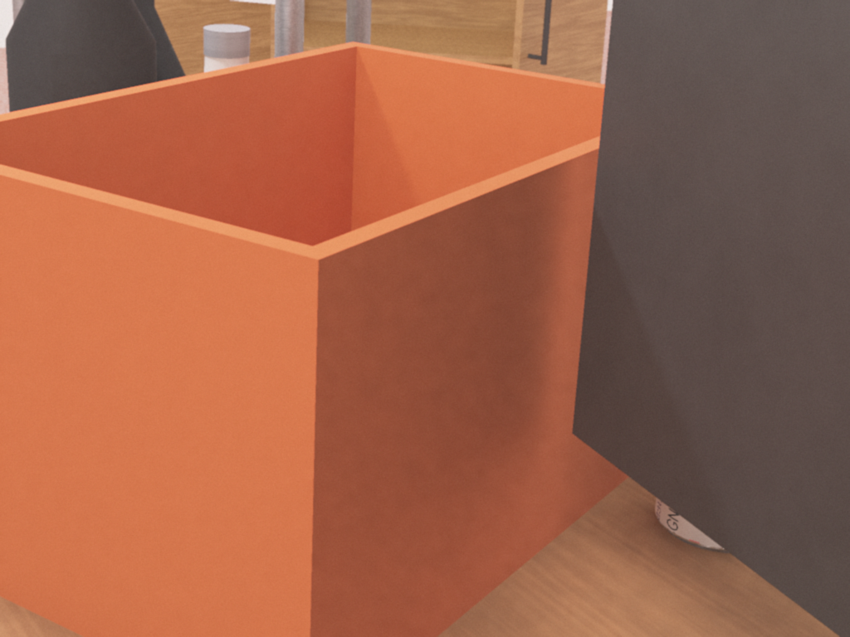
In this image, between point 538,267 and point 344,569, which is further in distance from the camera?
point 538,267

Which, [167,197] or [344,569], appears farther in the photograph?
[167,197]

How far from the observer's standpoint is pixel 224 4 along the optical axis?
99.58 inches

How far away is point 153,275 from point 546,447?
0.255 m

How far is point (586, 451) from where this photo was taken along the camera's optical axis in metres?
0.795

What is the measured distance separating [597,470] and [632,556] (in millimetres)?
61

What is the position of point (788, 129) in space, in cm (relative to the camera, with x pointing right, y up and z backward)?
(14.2, 7.4, -55.4)

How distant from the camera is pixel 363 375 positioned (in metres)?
0.577

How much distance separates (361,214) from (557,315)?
294mm

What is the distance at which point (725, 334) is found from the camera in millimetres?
605

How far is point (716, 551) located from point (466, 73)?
1.111ft

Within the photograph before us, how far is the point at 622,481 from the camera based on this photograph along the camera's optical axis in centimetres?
85.3

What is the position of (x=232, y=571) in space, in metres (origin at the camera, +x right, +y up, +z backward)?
(-0.082, -0.108, -0.606)

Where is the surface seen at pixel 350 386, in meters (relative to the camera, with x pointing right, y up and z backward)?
(-0.030, -0.027, -0.571)

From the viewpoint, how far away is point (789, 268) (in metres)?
0.563

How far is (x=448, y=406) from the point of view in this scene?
646 millimetres

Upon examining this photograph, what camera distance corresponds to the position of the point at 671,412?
0.647 metres

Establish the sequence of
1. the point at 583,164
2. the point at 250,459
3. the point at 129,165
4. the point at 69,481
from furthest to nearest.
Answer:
the point at 129,165 > the point at 583,164 > the point at 69,481 > the point at 250,459

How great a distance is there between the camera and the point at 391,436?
1.996ft

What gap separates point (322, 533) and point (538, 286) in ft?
0.598

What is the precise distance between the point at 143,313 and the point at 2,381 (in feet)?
0.350

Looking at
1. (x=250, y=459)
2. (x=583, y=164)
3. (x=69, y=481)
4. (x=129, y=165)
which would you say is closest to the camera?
(x=250, y=459)

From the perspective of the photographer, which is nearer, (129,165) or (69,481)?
(69,481)
